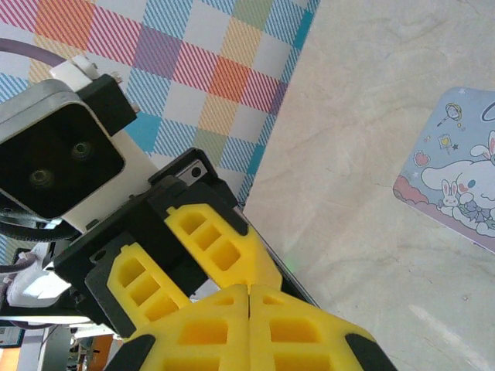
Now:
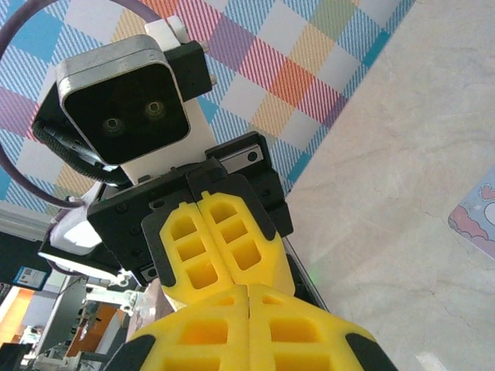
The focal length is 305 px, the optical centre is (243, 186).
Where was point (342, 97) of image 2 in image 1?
[281, 83]
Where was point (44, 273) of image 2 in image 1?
[20, 327]
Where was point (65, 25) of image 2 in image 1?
out of view
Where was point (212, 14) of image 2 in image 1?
[131, 26]
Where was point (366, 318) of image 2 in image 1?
[344, 295]
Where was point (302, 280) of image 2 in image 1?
[281, 270]
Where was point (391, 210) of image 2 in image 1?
[346, 187]
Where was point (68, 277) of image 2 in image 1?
[48, 323]
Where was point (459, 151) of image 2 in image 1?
[394, 119]
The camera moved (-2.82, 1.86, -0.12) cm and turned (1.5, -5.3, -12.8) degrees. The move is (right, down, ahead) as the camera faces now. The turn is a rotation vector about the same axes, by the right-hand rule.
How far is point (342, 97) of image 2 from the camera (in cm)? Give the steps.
Match in image 1: (281, 83)
Lens distortion: small
Without the rotation = (281, 83) rotated by (-1.5, 5.3, 12.8) degrees = (331, 104)
Parallax in x = 331 − 342 = -11 px
Pixels from centre = 331 − 243 = 88 px
Depth = (focal length × move right − pixels from centre × move ahead) / parallax = (305 × (-2.82) − 88 × (-0.12)) / (-11) = (-860.1 − (-10.56)) / (-11) = -849.54 / (-11) = 77.2 cm
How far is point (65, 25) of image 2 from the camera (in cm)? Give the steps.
Match in image 1: out of view, so can't triangulate
Estimated depth ≈ 59.0 cm
